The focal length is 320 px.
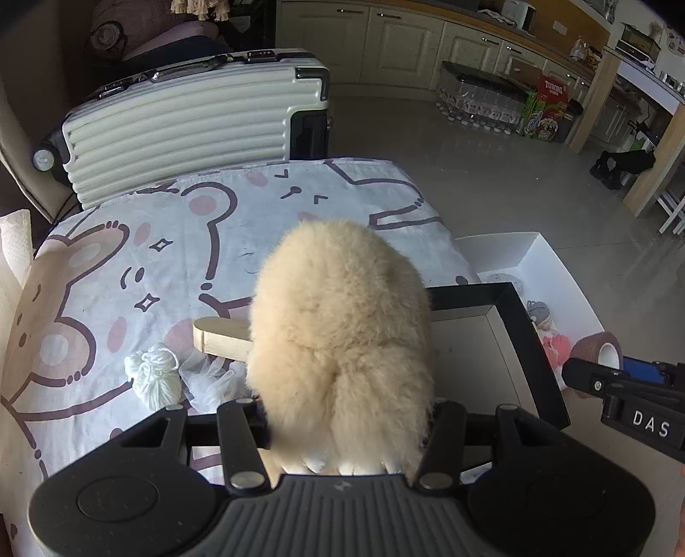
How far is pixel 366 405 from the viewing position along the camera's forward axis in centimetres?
9.4

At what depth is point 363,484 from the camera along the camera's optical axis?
2.41 inches

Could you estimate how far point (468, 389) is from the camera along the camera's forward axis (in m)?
0.326

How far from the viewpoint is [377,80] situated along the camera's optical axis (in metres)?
1.131

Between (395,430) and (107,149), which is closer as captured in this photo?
(395,430)

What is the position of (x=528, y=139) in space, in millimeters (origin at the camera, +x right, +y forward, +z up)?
(944, 1231, 875)

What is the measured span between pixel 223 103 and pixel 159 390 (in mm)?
420

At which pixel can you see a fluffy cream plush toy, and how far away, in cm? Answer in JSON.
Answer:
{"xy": [338, 338], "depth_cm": 10.1}

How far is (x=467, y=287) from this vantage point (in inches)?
12.71

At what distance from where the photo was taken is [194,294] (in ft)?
1.179

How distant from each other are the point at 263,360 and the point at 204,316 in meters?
0.274

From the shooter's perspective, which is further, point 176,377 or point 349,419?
point 176,377

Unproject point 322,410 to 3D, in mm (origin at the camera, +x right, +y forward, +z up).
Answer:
(-6, 95, -30)

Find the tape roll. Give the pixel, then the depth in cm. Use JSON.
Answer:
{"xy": [597, 349], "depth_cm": 15.1}

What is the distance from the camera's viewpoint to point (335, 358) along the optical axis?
99 mm

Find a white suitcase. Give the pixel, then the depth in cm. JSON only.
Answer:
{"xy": [188, 124], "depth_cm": 40.3}

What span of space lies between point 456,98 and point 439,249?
3.505ft

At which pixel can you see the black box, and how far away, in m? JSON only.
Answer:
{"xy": [513, 309], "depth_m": 0.327}

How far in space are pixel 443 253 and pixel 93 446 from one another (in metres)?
0.514

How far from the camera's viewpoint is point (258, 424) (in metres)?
0.099

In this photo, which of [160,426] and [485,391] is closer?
[160,426]
